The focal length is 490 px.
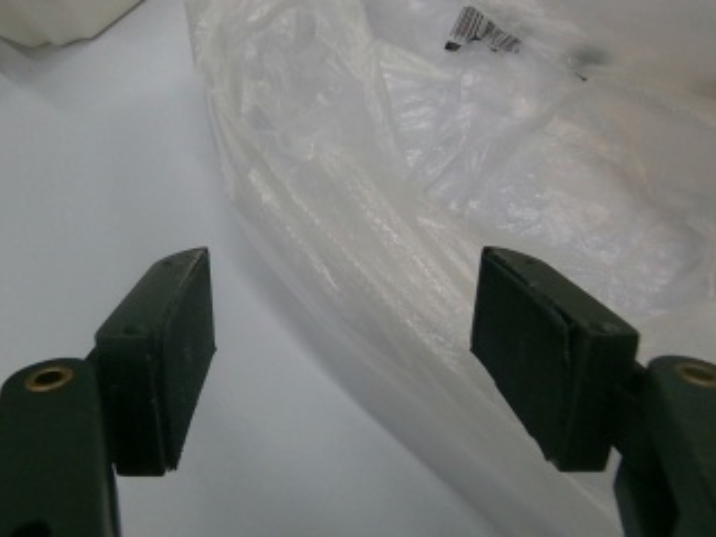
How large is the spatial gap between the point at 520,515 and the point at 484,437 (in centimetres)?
2.2

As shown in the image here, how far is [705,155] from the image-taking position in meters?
0.184

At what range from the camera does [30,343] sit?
188 millimetres

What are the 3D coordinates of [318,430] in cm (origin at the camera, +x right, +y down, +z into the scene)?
(-1.3, 5.2, 15.7)

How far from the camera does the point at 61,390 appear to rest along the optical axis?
0.201ft

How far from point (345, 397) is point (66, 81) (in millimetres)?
257

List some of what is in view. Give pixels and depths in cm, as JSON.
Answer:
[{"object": "bag", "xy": [535, 157], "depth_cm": 19.7}]

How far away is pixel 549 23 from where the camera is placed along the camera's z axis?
218mm

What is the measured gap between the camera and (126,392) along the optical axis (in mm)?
67

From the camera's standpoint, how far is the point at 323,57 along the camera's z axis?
7.39 inches

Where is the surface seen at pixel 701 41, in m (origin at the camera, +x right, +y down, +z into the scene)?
(0.117, -0.078, 0.176)

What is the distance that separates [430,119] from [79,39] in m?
0.235

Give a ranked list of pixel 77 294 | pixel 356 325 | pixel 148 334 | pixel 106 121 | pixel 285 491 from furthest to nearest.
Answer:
pixel 106 121, pixel 77 294, pixel 356 325, pixel 285 491, pixel 148 334

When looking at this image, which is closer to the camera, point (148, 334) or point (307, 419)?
point (148, 334)

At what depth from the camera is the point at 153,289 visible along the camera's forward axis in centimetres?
8.1

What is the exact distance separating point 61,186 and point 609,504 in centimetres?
25.8

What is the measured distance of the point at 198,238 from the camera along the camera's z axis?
203 mm

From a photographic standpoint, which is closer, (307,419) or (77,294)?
(307,419)
